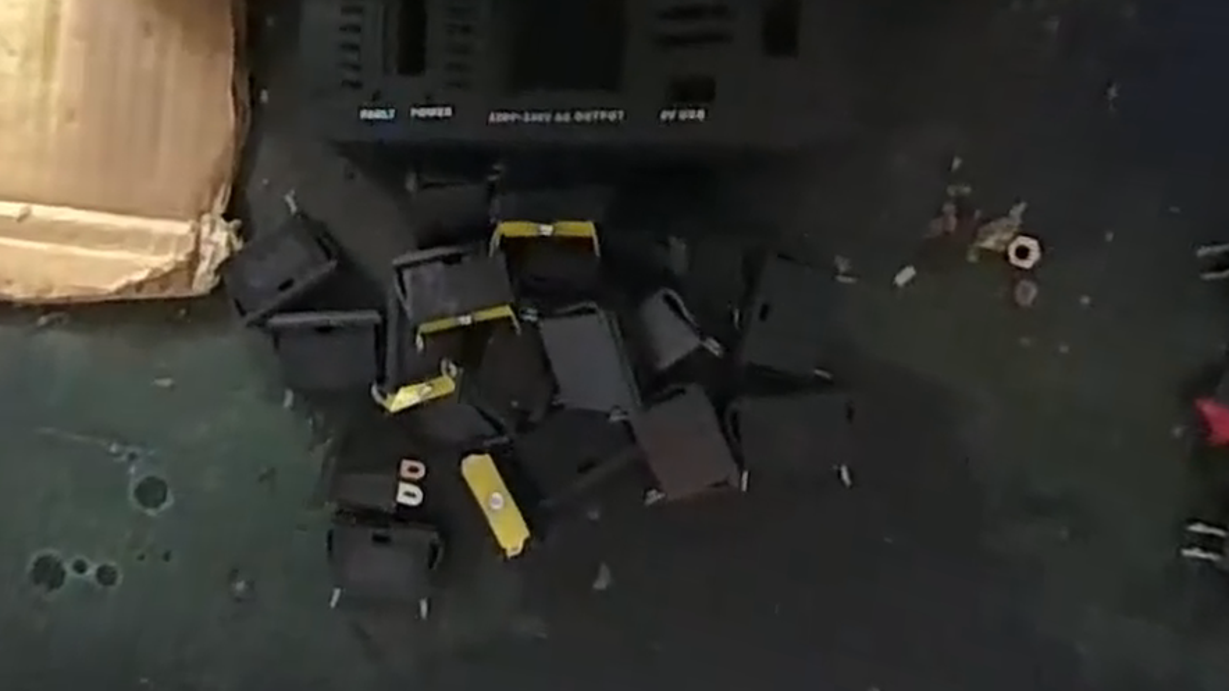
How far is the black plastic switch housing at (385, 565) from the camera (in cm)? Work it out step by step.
Opposite edges: (327, 541), (440, 558)
True span ≈ 3.5 cm
Span in the image = √((440 − 327)² + (558 − 541)²) = 114 px
Focal length ≈ 1040 px
Depth = focal length × true span / span in the image = 1040 × 3.5 / 114 = 31.9 cm
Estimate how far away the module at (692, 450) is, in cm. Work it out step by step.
Opposite edges: (666, 398), (706, 494)
True span ≈ 3.0 cm
Span in the image = √((706 − 666)² + (494 − 398)²) = 104 px
Depth = focal length × true span / span in the image = 1040 × 3.0 / 104 = 30.0 cm
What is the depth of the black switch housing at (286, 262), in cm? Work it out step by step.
Opposite edges: (230, 298), (327, 236)
True span ≈ 3.6 cm
Span in the image = √((327 − 230)² + (298 − 236)²) = 115 px
Depth = focal length × true span / span in the image = 1040 × 3.6 / 115 = 32.6 cm
